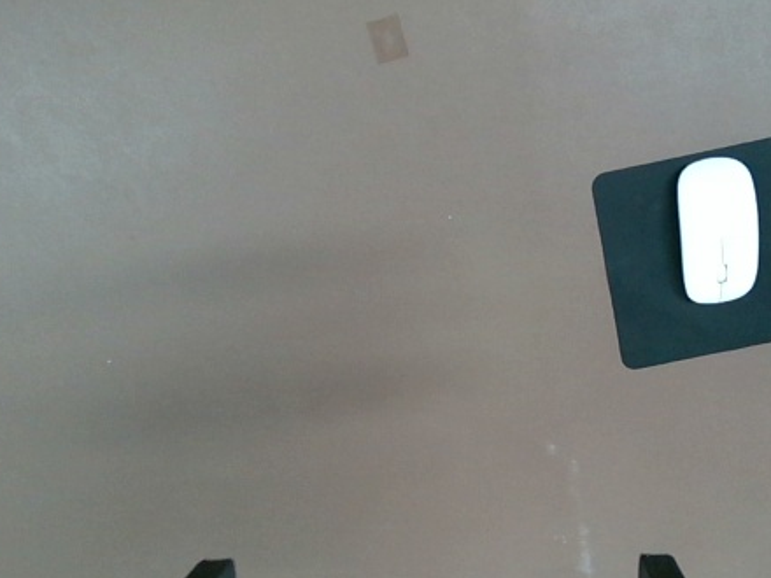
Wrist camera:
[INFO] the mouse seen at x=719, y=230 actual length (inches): 4.4
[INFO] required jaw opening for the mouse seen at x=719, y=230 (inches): 2.4
